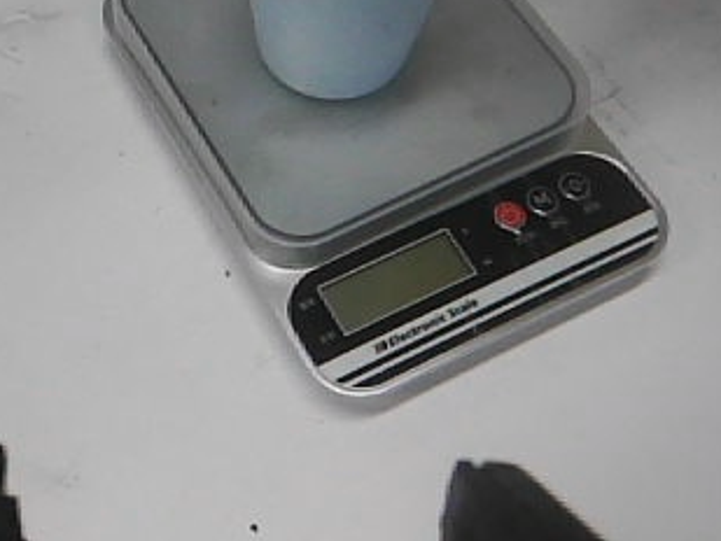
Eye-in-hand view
Guess how far the surface at column 521, row 481 is from the lens. No need to be exact. Write numbers in words. Eleven centimetres.
How do the surface at column 673, row 78 and the surface at column 285, row 61 compare, which is closer to the camera? The surface at column 285, row 61.
camera to the surface at column 281, row 201 distance pls
No need to be exact. Write numbers in words. Forty centimetres.
Report the depth value at the surface at column 311, row 43. No need to be exact. Write numbers in words. Thirty-eight centimetres.
Is the surface at column 554, row 36 at less than 30 centimetres from the camera? Reply YES or NO. NO.
What's the z-distance of the surface at column 568, row 215 from the camera? No need to be exact. Write numbers in words. Forty-two centimetres.
